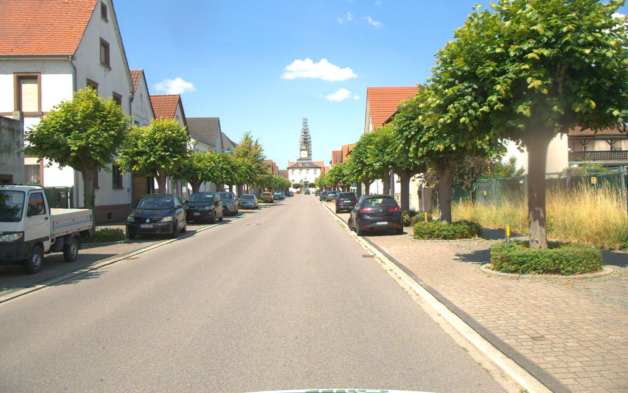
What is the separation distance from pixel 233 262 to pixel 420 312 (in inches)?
233

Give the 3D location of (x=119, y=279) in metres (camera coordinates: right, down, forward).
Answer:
(-3.79, 1.56, 10.02)

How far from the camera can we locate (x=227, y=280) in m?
9.45

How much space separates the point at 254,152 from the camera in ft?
204

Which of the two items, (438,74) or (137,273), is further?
(137,273)

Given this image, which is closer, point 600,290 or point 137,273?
point 600,290

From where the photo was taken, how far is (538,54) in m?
8.76

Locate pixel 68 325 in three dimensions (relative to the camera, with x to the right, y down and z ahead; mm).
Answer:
(-3058, 1530, 6438)

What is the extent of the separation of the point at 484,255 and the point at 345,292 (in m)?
5.19

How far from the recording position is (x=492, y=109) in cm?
1020

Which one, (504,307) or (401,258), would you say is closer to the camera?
(504,307)

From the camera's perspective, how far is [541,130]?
31.5ft

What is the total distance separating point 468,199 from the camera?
29.2 metres

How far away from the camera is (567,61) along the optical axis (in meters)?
8.74

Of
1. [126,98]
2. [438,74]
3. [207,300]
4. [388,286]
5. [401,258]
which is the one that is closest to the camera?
[207,300]

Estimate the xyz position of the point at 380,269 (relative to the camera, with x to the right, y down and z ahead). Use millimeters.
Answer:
(1287, 1501, 11008)

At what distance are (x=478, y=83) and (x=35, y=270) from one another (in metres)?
9.31

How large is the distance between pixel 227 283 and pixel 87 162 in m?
10.6

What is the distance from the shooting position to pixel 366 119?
63.0 metres

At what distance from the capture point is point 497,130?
9447mm

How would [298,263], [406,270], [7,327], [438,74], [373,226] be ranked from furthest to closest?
[373,226], [298,263], [406,270], [438,74], [7,327]

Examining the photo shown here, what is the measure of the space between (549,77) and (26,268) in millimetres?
10431

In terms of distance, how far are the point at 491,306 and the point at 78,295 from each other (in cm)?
633
